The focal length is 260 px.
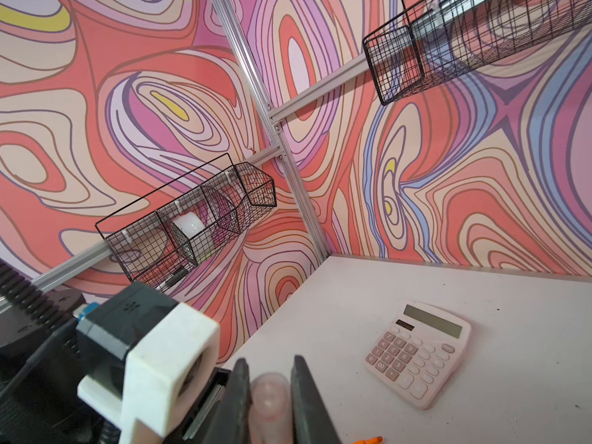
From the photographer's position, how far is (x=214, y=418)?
2.42 inches

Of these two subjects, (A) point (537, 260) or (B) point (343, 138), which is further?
(B) point (343, 138)

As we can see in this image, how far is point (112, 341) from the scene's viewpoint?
0.086 m

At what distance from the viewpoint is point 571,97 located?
0.429 m

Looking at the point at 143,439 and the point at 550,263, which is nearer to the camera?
the point at 143,439

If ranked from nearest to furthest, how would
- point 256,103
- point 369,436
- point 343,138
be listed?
point 369,436, point 343,138, point 256,103

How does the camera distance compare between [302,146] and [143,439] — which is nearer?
[143,439]

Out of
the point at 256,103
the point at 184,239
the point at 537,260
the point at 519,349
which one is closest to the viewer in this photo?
the point at 519,349

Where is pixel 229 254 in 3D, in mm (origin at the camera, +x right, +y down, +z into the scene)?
(-193, 87, 720)

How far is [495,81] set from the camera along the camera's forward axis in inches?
18.58

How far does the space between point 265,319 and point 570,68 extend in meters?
0.773

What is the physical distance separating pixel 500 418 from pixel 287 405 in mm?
424

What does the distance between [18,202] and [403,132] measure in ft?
2.585

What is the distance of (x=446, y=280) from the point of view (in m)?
0.597

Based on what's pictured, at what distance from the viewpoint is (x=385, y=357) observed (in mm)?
464

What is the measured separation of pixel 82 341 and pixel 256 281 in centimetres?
69.9

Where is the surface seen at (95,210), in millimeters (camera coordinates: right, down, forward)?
(-433, -23, 518)

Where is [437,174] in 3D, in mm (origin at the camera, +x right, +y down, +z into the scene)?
(294, -95, 596)

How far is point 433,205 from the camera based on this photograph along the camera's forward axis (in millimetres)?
630

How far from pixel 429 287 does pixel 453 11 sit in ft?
1.521

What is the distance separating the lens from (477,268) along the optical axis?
611 millimetres

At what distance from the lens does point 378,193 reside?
0.713m

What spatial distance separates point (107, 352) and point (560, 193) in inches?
25.25
